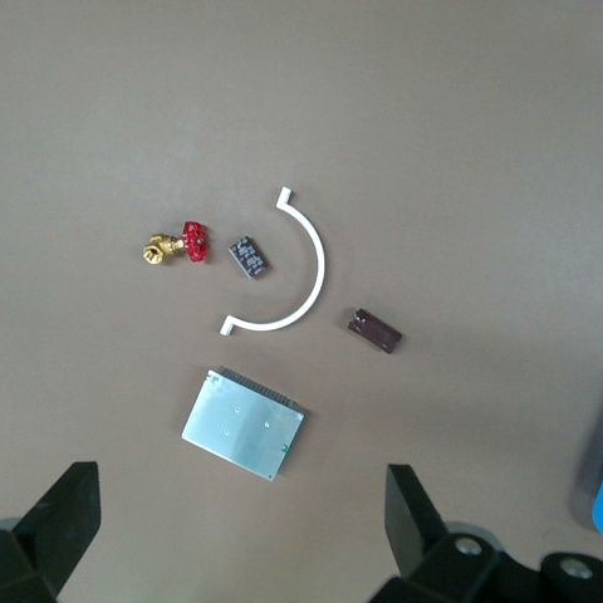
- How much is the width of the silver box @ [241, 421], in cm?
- 13.1 centimeters.
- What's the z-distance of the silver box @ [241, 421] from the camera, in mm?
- 611 millimeters.
